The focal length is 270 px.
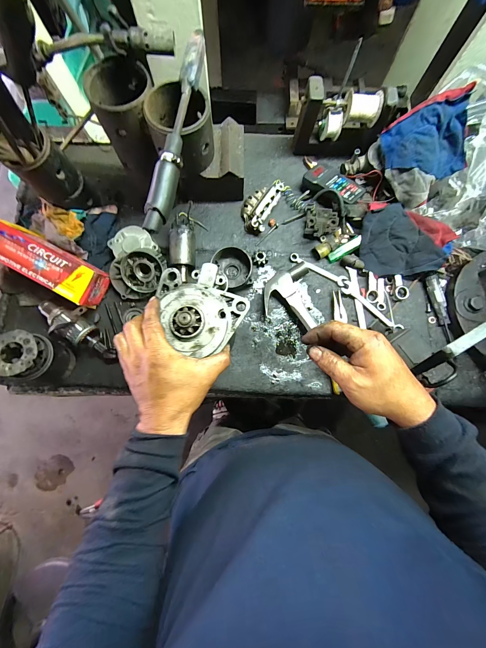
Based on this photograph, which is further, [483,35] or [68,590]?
[483,35]

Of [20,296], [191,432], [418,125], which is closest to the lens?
[418,125]

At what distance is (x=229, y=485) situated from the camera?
0.305 meters

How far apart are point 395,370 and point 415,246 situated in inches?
14.91

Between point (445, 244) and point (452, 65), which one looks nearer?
point (445, 244)

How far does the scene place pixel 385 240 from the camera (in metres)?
0.546

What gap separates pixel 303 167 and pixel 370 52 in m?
1.722

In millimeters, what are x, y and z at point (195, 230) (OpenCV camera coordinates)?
(-101, -198, 576)

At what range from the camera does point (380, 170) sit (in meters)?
0.543

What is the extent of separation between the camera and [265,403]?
1011 mm

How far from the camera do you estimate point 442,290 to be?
54.2cm

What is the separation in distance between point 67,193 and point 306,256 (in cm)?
46.2

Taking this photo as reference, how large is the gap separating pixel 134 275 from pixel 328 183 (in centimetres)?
43.1

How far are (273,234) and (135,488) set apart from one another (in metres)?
0.500

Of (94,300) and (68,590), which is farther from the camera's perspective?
(94,300)

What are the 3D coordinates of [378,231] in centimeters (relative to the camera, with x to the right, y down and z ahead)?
(26.9, -18.2, 54.0)

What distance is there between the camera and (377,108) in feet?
1.620

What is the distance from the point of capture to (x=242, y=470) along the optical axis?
1.035 feet

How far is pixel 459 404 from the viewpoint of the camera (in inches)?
20.37

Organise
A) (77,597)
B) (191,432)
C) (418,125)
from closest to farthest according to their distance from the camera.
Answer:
(77,597) < (418,125) < (191,432)

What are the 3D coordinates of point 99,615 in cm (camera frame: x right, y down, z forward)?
(-12.8, 26.1, 24.4)

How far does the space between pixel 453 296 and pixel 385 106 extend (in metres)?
0.370

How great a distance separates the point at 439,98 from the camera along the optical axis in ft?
1.519
